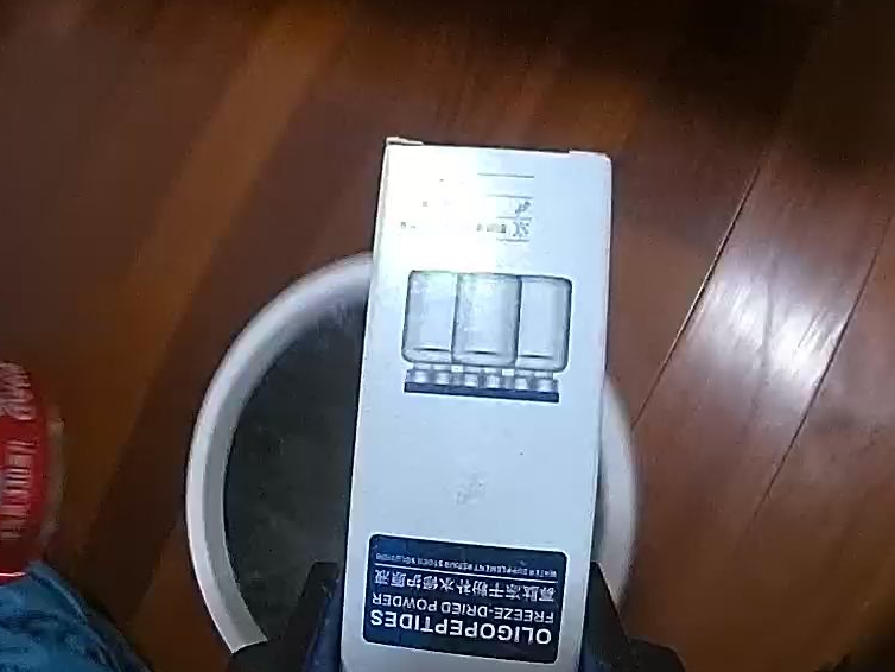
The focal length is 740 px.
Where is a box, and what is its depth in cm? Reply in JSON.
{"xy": [471, 541], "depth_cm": 9.8}
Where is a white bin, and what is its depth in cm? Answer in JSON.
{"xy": [222, 447], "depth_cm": 40.9}
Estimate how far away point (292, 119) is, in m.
0.774
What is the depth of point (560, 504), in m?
0.097
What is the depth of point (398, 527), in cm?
10.0
